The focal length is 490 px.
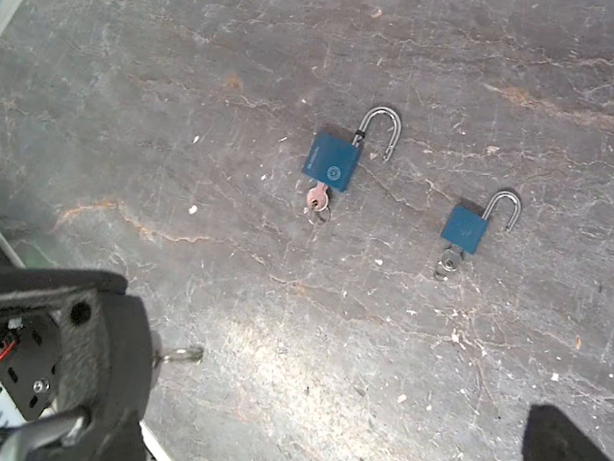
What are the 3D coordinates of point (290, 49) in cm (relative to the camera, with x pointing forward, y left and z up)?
(41.0, 1.4, 14.9)

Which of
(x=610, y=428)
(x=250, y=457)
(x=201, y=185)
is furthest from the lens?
(x=201, y=185)

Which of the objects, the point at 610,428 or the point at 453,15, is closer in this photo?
the point at 610,428

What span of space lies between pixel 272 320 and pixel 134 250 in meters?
0.15

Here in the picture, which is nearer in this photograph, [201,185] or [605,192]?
[605,192]

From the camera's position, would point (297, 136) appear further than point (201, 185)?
No

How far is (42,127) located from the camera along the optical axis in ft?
1.70

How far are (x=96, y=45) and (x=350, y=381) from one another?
0.40 metres

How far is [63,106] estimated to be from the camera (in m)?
0.51

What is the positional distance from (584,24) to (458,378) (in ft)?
0.81

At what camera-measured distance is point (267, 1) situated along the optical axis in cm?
42.4

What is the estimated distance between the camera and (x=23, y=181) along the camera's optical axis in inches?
20.52

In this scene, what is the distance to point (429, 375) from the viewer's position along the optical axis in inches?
13.64

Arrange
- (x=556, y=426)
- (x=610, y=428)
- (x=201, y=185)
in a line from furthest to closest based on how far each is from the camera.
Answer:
1. (x=201, y=185)
2. (x=610, y=428)
3. (x=556, y=426)

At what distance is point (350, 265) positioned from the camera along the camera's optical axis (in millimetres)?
375

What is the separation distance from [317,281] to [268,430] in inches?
4.33

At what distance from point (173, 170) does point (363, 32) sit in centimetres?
20.6

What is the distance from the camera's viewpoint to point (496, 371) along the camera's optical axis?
32.9 centimetres

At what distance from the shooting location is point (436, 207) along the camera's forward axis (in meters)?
0.35

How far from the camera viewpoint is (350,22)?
0.39m

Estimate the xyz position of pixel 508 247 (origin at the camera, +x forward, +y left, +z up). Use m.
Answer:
(0.331, -0.140, -0.010)

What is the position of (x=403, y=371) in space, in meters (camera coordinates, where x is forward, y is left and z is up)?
(0.353, -0.069, -0.090)

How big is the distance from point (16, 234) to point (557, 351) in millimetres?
502
